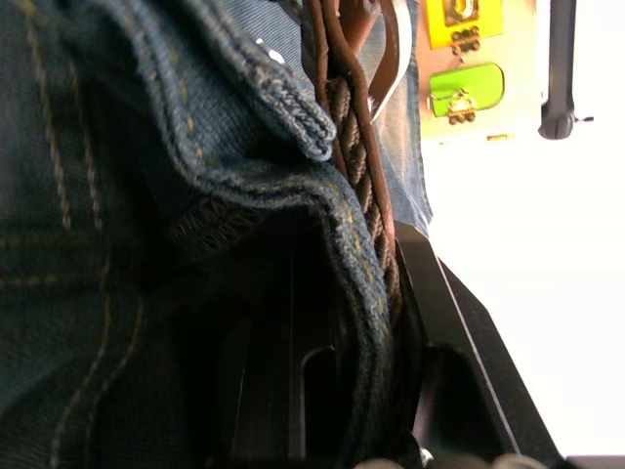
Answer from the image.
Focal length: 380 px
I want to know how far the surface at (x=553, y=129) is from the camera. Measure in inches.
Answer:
Approximately 23.9 in.
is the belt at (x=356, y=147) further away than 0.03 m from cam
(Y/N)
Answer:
Y
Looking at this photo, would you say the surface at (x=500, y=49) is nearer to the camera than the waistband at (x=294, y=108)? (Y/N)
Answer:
N
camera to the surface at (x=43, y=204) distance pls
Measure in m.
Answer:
The camera is 0.070 m from the surface at (x=43, y=204).
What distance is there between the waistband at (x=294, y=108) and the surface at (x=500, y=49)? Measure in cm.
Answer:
roughly 58.1 cm
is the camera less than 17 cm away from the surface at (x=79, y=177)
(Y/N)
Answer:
Y
